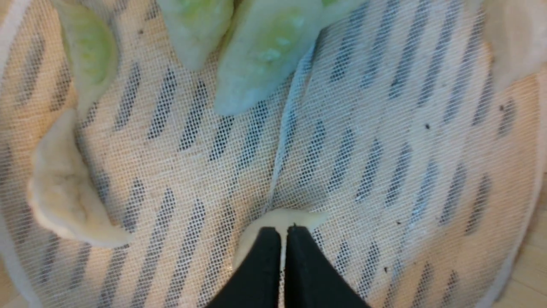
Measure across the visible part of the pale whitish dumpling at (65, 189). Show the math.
Actual size ~ 4.7 cm
Opposite edges: (42, 137), (91, 244)
Size in the image = sqrt((91 - 42)**2 + (244 - 137)**2) = 118 px
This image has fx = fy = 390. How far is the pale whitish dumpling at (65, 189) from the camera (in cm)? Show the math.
Distance = focal length * actual size / size in the image = 390 * 4.7 / 118 = 15.5 cm
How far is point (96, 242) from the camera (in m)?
0.153
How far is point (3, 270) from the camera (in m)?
0.152
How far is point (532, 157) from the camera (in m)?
0.186
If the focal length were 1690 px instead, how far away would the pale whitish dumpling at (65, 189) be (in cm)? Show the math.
Distance = focal length * actual size / size in the image = 1690 * 4.7 / 118 = 67.3 cm
